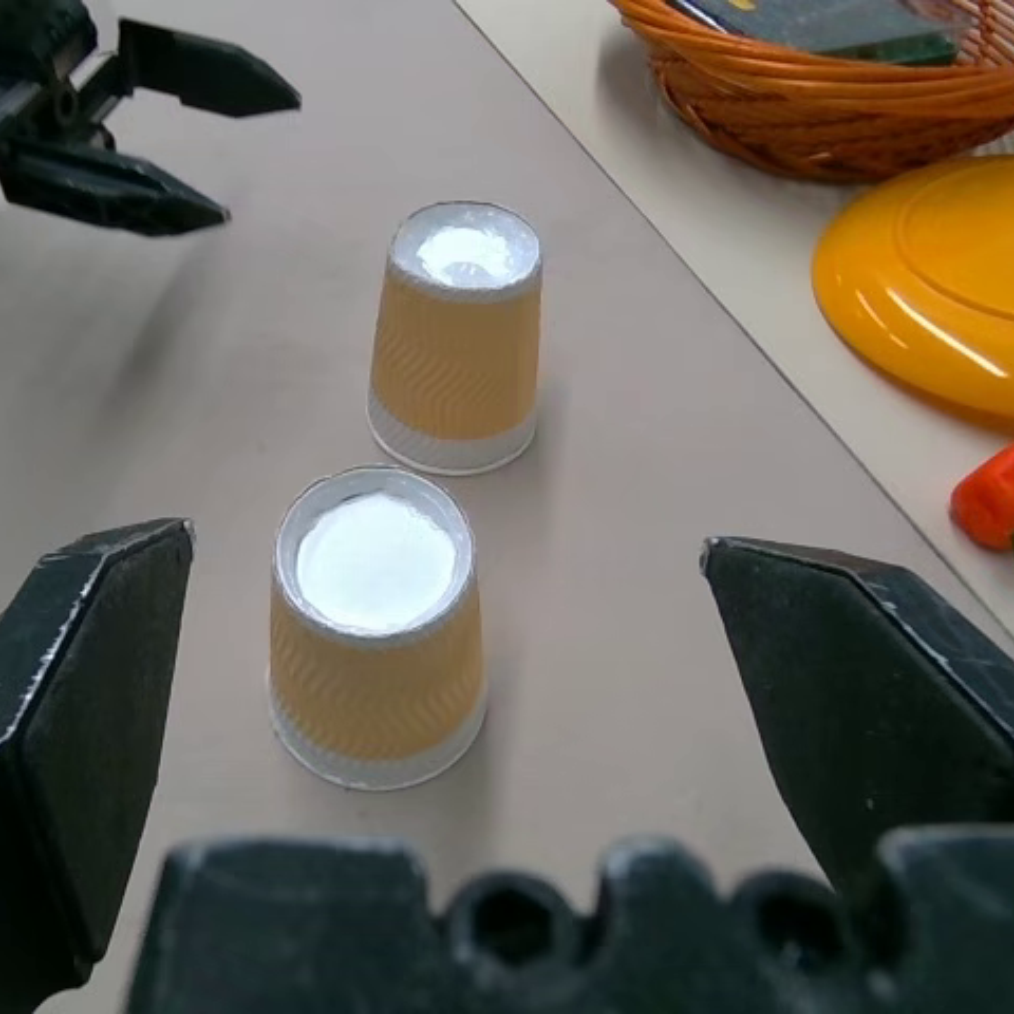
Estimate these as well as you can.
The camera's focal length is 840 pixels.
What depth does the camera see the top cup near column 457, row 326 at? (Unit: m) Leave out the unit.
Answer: 0.285
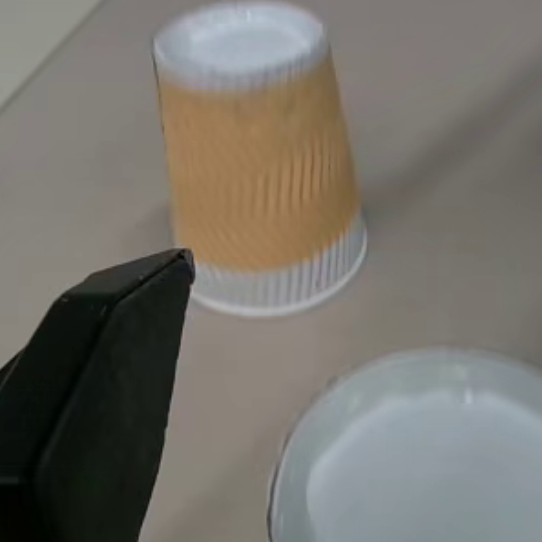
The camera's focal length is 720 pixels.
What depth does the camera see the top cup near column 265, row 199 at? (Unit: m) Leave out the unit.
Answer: 0.217
